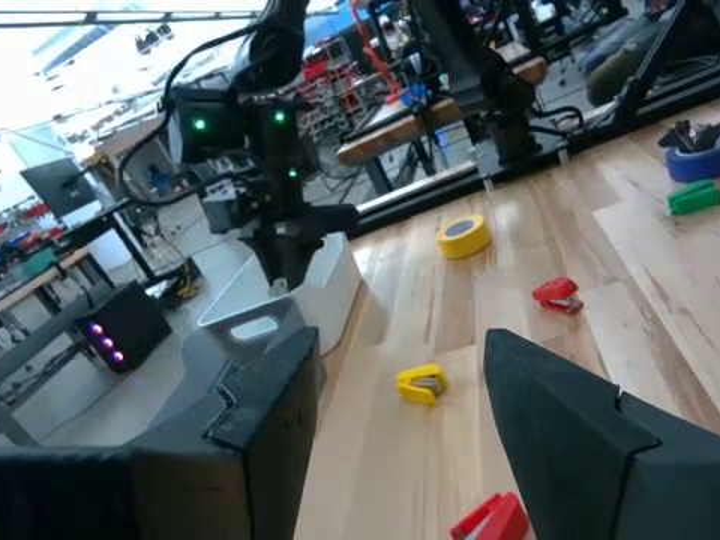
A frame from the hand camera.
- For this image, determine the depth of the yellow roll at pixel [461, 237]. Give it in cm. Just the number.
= 56.2
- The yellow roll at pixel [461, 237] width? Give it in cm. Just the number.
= 6.1
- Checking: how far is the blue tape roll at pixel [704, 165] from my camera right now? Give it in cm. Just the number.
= 46.6
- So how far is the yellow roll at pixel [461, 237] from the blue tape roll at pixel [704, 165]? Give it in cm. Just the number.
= 24.6
